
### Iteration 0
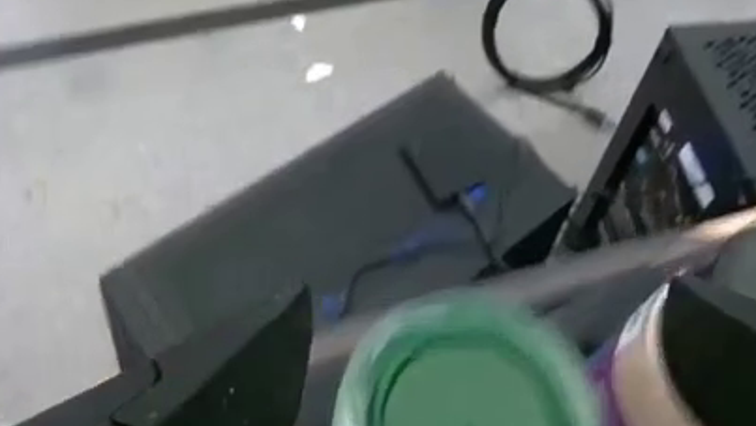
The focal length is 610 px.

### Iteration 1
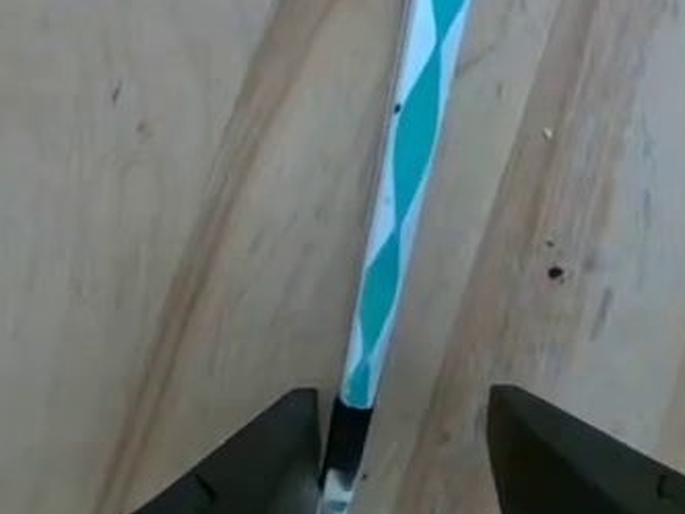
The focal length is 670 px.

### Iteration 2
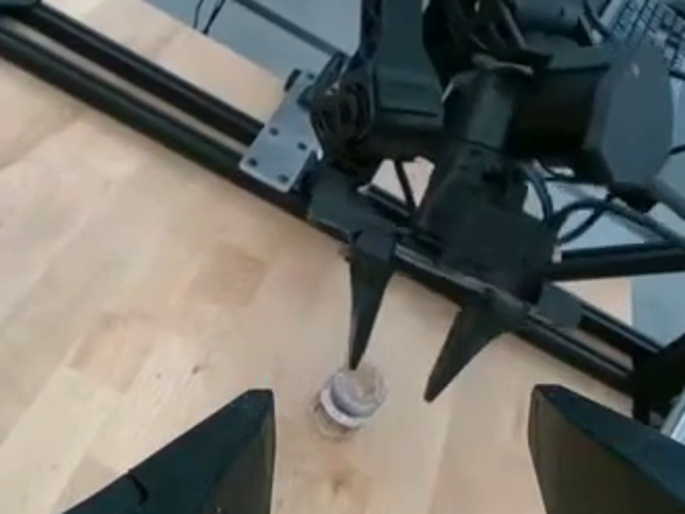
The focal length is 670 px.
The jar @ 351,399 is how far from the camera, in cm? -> Around 46.4 cm.
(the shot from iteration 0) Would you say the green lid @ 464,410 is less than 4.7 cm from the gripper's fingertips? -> Yes.
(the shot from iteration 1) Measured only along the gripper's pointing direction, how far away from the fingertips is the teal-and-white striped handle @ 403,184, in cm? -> Around 0.8 cm.
